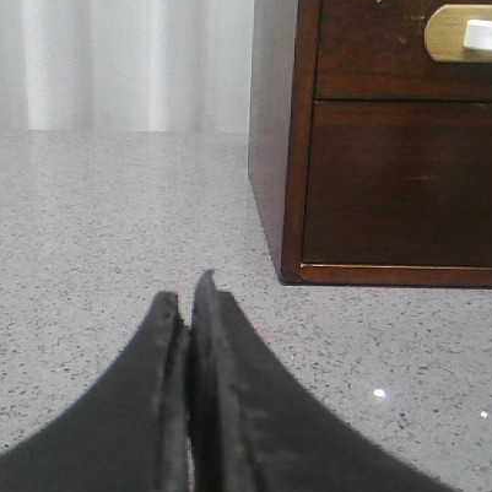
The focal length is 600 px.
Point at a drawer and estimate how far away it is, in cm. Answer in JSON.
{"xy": [453, 184], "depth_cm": 35.0}
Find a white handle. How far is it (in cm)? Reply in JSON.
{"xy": [485, 34], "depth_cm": 30.3}
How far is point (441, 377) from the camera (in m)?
0.286
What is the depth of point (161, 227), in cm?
47.0
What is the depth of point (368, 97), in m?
0.335
